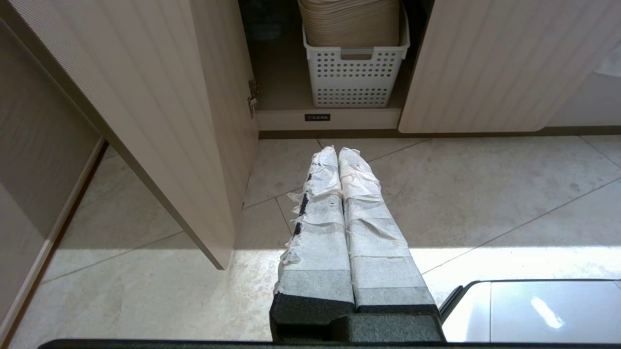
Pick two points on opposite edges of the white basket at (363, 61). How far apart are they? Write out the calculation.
True size ≈ 24.4 cm
Endpoints: (309, 71), (405, 55)
Apparent size = √((405 - 309)² + (71 - 55)²) = 97 px
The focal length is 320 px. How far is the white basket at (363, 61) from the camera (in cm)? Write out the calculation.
Depth = focal length · true size / apparent size = 320 · 24.4 / 97 = 80.5 cm
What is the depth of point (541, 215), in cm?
80.2
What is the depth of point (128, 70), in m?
0.36
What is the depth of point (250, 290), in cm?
72.7
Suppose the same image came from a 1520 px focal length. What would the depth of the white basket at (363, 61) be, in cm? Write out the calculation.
Depth = focal length · true size / apparent size = 1520 · 24.4 / 97 = 382.4 cm
